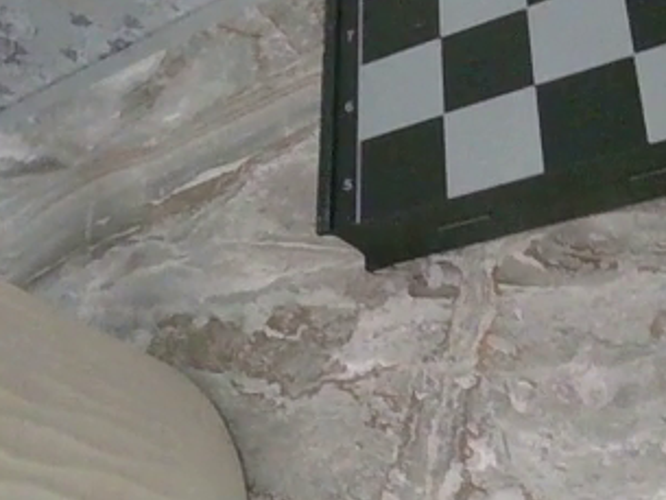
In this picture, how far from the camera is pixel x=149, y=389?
13.7 inches
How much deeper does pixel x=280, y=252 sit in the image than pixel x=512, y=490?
4.4 inches
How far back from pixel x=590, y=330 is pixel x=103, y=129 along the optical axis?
8.8 inches
